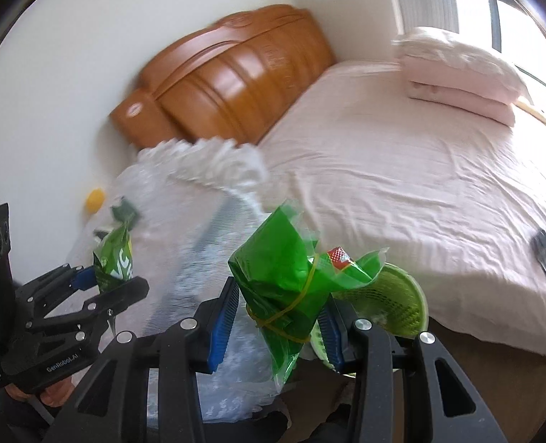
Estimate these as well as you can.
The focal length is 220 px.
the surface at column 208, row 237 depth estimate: 311 millimetres
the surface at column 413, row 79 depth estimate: 735 millimetres
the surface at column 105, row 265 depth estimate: 105 millimetres
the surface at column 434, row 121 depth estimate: 690 millimetres
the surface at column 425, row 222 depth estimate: 496 millimetres
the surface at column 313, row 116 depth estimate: 935 millimetres
